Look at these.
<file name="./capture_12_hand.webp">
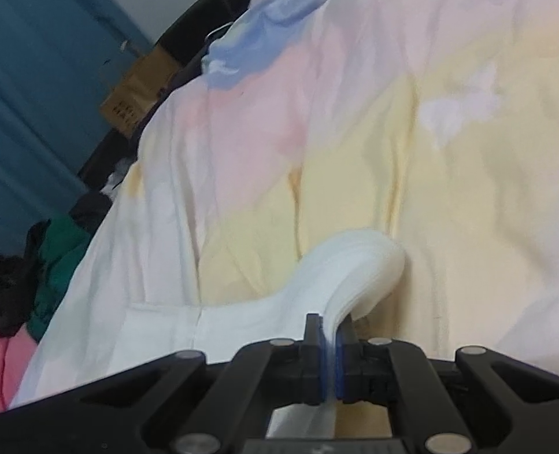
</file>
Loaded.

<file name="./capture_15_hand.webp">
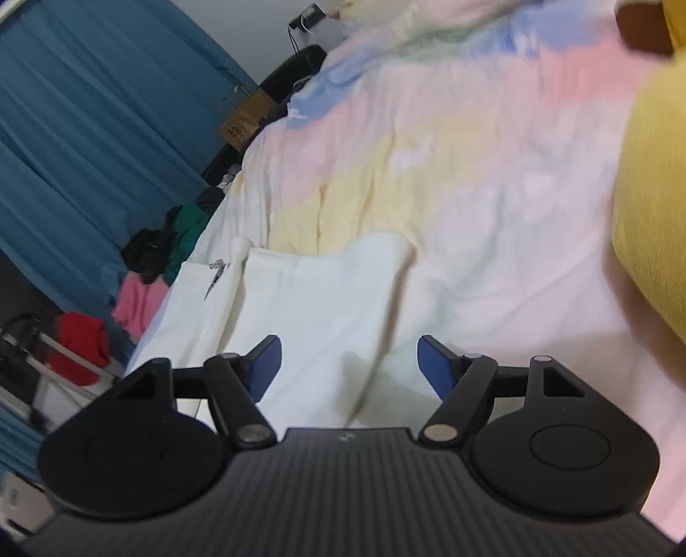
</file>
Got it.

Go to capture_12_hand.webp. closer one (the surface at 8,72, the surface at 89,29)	The surface at 8,72.
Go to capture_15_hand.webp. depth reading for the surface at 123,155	132 cm.
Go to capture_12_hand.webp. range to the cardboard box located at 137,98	148 cm.
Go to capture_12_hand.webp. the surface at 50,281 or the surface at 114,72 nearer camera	The surface at 50,281.
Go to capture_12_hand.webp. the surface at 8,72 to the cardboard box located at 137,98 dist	61 cm.
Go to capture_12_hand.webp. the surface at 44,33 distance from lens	151 cm.
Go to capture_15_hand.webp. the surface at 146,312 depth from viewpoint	117 cm.
